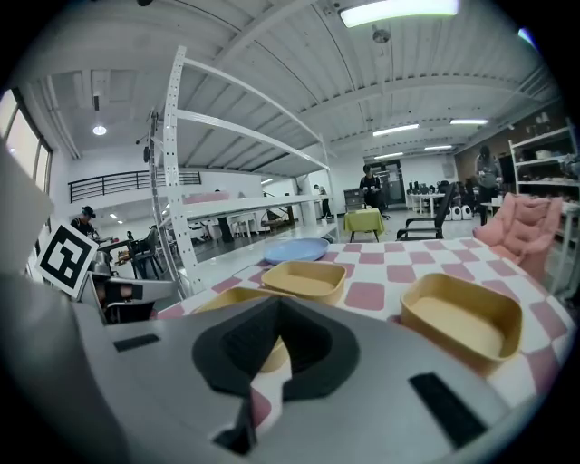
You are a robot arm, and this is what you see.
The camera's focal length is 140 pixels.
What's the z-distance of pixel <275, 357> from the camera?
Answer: 122 mm
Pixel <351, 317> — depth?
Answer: 69 mm
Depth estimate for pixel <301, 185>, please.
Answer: 2162 mm
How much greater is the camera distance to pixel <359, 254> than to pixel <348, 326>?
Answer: 346 mm
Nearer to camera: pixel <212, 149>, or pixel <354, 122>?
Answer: pixel <212, 149>
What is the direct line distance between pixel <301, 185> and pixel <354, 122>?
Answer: 2600 mm
